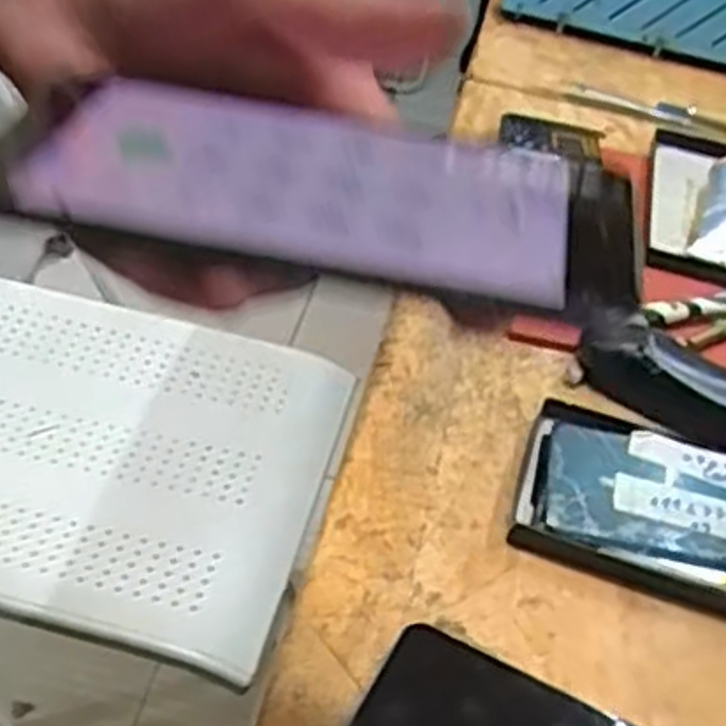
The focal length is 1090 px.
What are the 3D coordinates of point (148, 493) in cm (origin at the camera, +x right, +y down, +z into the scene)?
(-17.7, 10.8, 88.0)

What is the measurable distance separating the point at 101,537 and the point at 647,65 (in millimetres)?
573

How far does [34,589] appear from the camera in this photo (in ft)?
2.540

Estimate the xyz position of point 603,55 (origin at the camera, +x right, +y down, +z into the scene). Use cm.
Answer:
(19.2, -24.3, 91.2)

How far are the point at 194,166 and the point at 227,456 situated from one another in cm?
67.3

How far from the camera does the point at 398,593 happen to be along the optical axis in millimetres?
474

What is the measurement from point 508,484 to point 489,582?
6.4 centimetres

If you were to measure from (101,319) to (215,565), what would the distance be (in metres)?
0.316

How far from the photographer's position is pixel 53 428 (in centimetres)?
92.1

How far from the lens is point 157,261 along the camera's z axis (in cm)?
24.8

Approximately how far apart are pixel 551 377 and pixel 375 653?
0.702ft

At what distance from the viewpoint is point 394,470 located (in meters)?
0.530

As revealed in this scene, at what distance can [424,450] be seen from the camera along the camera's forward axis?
545 mm

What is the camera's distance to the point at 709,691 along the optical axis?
0.461 metres

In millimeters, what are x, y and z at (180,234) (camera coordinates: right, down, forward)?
(-40, -27, 237)

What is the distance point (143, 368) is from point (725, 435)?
57.7 centimetres

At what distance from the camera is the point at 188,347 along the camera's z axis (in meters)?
1.008

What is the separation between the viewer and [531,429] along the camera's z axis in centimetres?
56.2
